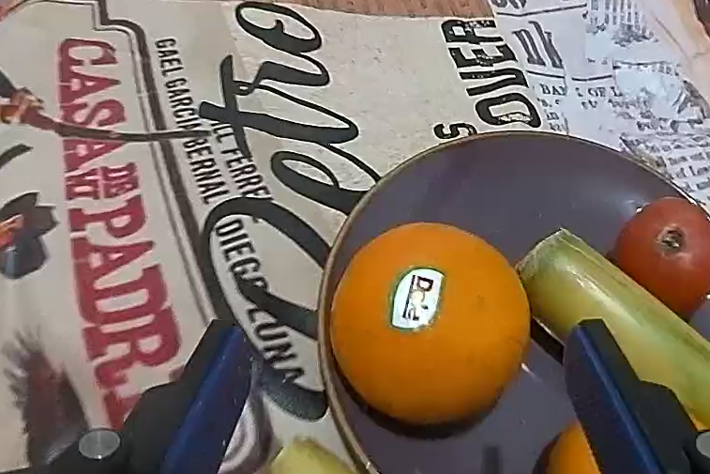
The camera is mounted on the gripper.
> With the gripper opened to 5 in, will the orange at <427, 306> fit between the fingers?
yep
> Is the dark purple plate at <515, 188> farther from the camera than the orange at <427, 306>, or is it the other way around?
the dark purple plate
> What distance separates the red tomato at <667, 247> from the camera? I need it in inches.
~8.2 in
